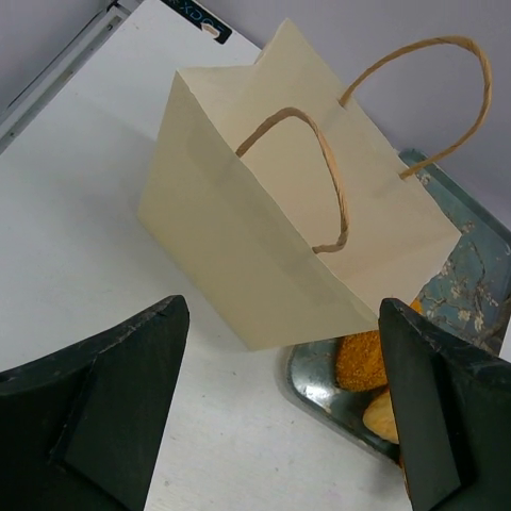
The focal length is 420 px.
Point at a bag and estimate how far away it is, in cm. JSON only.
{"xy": [238, 218], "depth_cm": 32.3}
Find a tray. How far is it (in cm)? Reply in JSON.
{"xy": [468, 300], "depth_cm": 67.3}
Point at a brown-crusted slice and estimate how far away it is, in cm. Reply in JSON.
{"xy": [360, 366], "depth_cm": 51.9}
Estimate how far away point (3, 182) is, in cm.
44.2
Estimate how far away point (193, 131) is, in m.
0.292
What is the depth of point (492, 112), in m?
0.578
